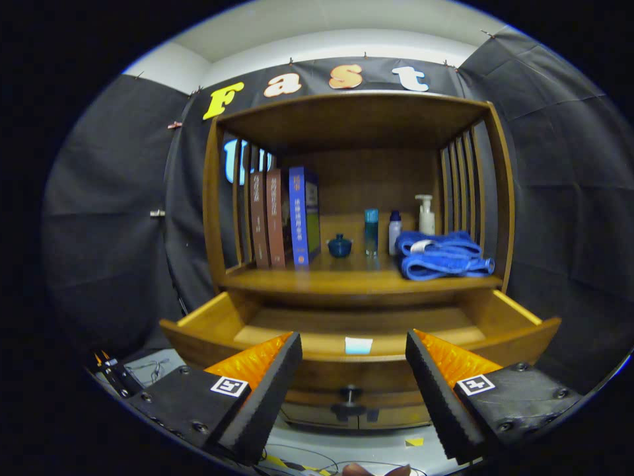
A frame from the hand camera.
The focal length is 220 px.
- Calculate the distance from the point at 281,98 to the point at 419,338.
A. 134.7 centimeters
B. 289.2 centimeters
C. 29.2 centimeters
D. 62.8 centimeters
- A
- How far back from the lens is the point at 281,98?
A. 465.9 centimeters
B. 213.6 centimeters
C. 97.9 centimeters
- C
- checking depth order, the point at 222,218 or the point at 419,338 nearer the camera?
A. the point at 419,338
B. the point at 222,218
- A
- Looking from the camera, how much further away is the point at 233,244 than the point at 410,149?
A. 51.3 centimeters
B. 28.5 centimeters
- A
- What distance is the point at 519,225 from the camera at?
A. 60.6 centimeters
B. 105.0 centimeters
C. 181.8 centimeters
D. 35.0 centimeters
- A
